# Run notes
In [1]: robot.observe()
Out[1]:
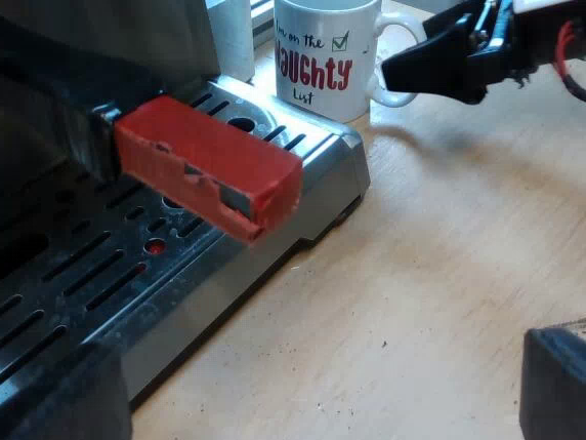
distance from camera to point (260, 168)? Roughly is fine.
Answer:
It's 15 centimetres away.
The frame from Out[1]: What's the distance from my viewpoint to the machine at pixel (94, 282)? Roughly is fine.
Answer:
I'd say 30 centimetres.
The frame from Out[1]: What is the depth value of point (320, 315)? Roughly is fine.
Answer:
It's about 36 centimetres away.
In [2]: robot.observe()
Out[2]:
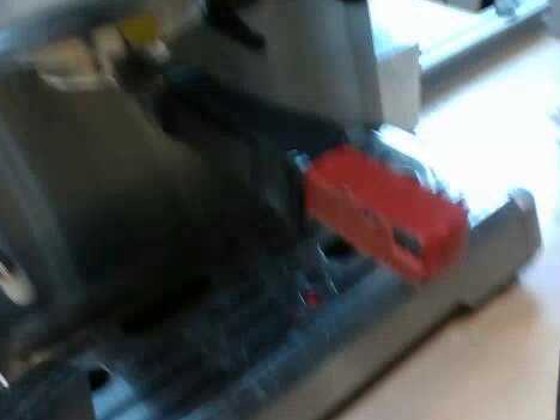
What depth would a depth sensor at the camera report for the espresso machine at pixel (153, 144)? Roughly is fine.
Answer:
About 38 centimetres.
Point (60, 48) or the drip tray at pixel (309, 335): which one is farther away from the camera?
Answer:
That would be the drip tray at pixel (309, 335).
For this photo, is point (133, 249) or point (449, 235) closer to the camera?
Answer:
Point (449, 235) is closer.
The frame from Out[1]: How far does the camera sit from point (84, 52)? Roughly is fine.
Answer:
18 centimetres, roughly.
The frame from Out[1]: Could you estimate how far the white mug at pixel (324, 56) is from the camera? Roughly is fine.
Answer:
Estimated at 47 centimetres.
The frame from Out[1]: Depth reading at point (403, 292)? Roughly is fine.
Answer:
Around 37 centimetres.
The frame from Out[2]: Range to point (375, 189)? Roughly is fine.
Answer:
Point (375, 189) sits about 20 centimetres away.
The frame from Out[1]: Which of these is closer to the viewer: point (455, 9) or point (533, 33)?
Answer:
That would be point (533, 33).
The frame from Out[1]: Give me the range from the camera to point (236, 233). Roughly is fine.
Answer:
Approximately 15 centimetres.
